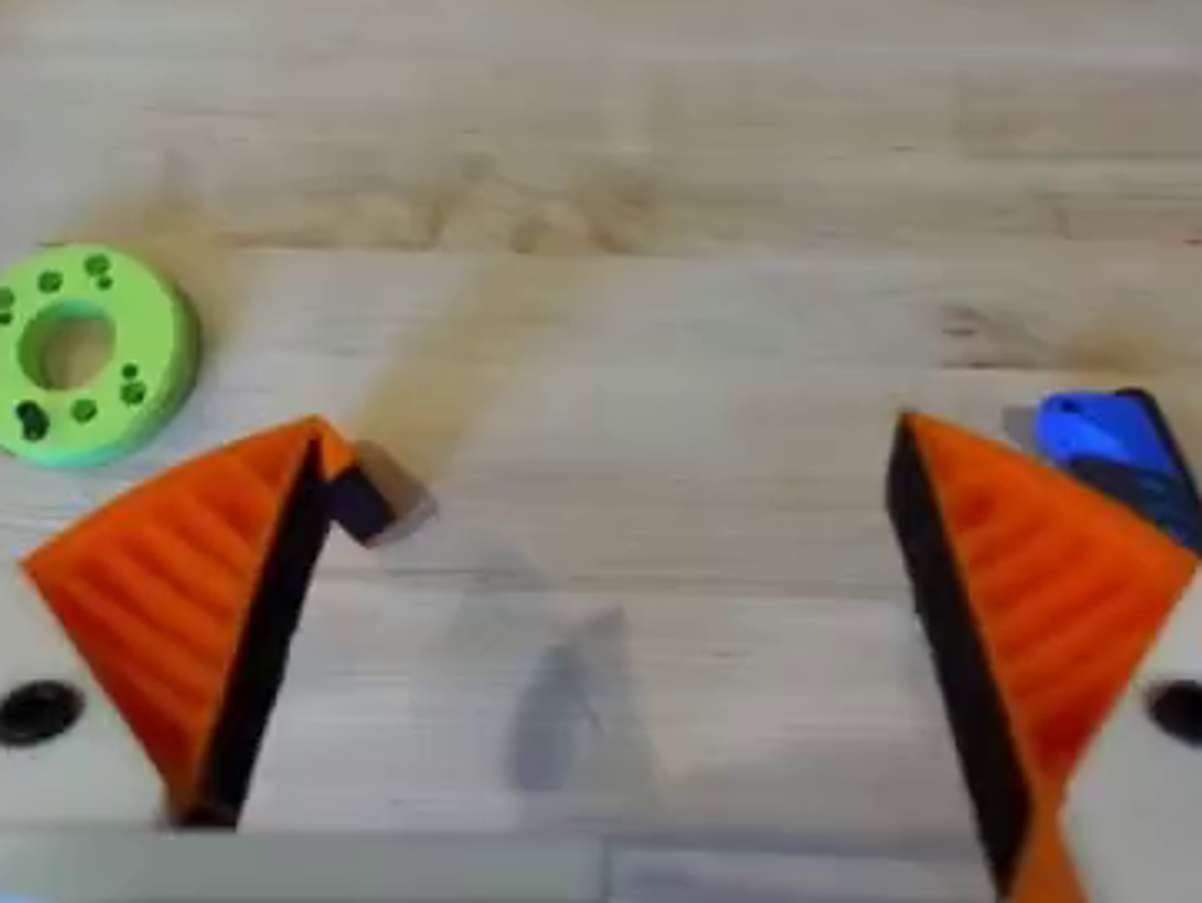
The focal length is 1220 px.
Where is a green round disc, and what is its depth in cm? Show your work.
Position in the image: (61, 428)
Endpoints: (8, 452), (142, 261)
Size in the image = sqrt((142 - 8)**2 + (452 - 261)**2) = 233 px
Actual size ~ 8.8 cm
Depth = focal length * actual size / size in the image = 1220 * 8.8 / 233 = 46.1 cm
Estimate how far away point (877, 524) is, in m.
0.459
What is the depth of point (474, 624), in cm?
45.1
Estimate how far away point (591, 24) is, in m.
0.536
